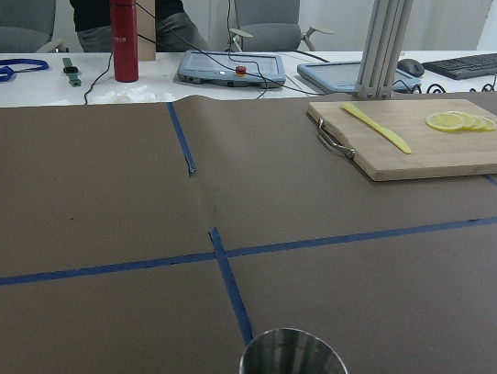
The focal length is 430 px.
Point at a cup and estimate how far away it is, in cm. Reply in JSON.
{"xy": [283, 350], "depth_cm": 21.0}
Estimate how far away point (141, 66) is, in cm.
125.5
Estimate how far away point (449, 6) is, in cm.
249.0
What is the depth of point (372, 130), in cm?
65.7
